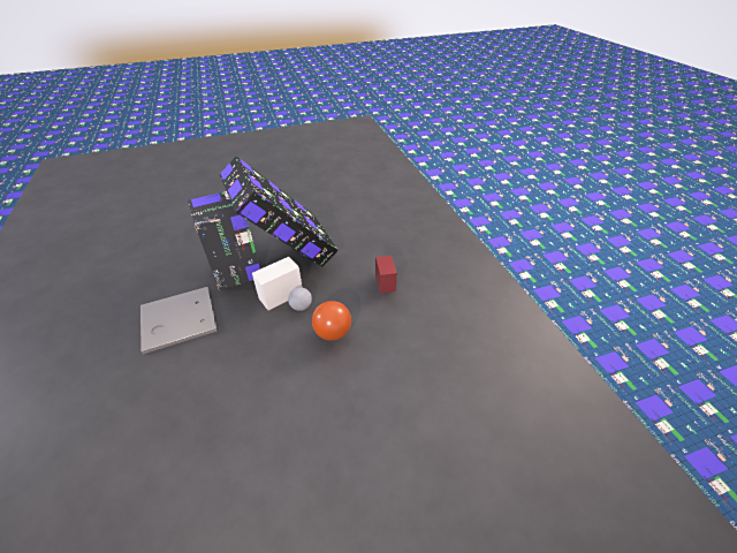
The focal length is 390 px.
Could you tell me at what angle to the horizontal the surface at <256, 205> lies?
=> around 90°
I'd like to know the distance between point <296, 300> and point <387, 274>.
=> around 173mm
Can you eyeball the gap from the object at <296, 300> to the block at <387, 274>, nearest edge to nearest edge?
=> around 131mm
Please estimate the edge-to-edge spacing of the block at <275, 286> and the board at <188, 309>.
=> around 85mm
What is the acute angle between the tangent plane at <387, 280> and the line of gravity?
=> around 1°
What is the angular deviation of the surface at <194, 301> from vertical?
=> around 89°
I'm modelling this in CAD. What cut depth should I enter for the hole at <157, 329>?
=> around 3mm
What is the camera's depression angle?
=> around 43°
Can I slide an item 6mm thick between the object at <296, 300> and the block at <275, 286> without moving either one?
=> yes
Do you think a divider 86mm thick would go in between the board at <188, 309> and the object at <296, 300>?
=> yes
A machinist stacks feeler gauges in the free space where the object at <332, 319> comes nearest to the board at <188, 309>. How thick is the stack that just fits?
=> around 174mm
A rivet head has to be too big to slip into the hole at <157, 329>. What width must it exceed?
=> around 22mm
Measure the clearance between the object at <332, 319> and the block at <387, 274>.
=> around 96mm
